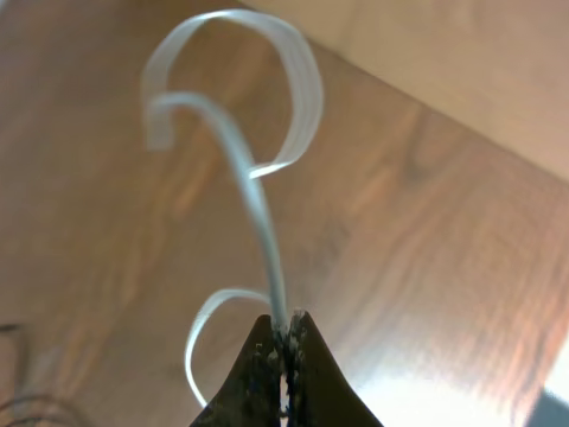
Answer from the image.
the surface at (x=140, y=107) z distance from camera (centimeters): 46.4
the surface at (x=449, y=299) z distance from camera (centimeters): 44.3
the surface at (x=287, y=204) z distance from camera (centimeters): 45.3
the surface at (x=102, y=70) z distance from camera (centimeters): 47.0
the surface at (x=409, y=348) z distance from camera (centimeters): 43.5
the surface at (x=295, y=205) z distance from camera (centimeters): 45.3
